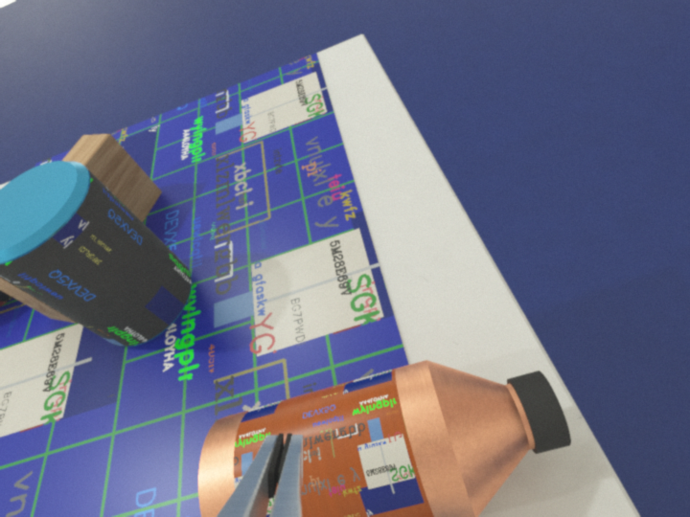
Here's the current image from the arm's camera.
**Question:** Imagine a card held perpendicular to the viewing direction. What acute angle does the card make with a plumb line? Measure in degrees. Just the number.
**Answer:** 51

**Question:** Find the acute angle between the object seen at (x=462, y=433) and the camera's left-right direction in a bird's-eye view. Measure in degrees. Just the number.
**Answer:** 10

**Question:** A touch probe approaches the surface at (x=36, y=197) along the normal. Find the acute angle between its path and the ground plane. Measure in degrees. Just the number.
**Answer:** 90

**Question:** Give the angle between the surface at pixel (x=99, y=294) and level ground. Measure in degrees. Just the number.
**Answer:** 90

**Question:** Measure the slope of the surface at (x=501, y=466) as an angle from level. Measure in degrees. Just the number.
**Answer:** 65

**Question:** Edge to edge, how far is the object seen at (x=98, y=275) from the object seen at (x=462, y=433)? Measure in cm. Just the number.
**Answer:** 10.8

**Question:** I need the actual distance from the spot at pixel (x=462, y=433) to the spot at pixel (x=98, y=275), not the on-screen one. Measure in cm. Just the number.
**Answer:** 20.9

